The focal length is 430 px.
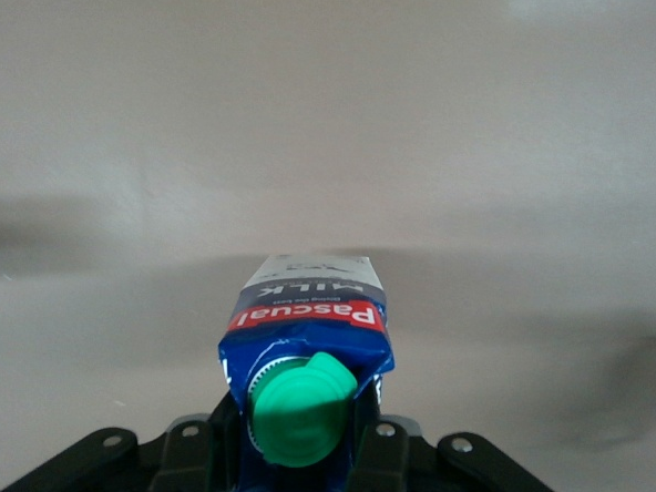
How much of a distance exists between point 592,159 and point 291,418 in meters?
0.402

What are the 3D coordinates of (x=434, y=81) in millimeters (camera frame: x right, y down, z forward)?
(99, -152, 396)

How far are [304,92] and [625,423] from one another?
45.5cm

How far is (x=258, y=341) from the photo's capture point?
13.5cm

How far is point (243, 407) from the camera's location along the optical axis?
13.4 centimetres

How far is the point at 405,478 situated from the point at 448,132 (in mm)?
358

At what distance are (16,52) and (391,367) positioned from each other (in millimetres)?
450

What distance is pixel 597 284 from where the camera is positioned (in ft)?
1.355

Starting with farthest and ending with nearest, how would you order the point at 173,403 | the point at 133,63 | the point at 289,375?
the point at 173,403 → the point at 133,63 → the point at 289,375

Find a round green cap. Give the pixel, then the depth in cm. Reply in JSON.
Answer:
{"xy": [301, 410], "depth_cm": 12.8}

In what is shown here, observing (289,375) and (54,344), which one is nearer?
(289,375)

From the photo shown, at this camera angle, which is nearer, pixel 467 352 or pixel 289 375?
pixel 289 375

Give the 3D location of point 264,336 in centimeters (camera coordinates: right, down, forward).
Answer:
(-2.0, 2.9, 13.7)

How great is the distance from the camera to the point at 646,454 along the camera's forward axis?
1.405 feet

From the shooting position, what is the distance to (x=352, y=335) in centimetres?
14.2

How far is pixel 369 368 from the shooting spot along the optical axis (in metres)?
0.139

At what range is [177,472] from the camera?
0.303ft

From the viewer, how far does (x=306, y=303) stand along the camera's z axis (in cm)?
16.4
